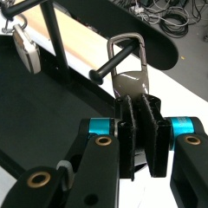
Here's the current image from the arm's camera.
**Question:** For the taupe key fob @ <130, 82> and the rack post @ <55, 41>, whose distance to the camera is larger?
**Answer:** rack post

**Question:** For the point at <185, 59> and the pale fob @ <26, 48>, whose distance to the camera is larger?
**Answer:** point at <185, 59>

**Question:** For the point at <29, 14> and the point at <5, 41>, whose distance to the camera is larger?
**Answer:** point at <29, 14>

**Question:** For the point at <29, 21> and the point at <114, 23>, whose distance to the camera is larger?
**Answer:** point at <29, 21>

**Question:** For the point at <124, 14> and the point at <36, 45>, whose distance to the camera is larger?
**Answer:** point at <36, 45>

**Question:** Not the pixel distance, the real one: how far is the rack post @ <55, 41> from the point at <29, 21>? I need it in cm.
**Answer:** 19.7

